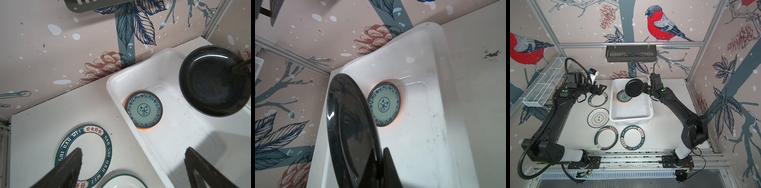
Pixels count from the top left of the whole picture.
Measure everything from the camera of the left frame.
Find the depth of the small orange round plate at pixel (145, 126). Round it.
Close to 39 centimeters.

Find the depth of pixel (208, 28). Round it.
Close to 67 centimeters.

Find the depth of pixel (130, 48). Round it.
Close to 52 centimeters.

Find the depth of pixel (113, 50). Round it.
Close to 48 centimeters.

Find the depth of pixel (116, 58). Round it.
Close to 52 centimeters.

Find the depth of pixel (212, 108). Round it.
Close to 22 centimeters.

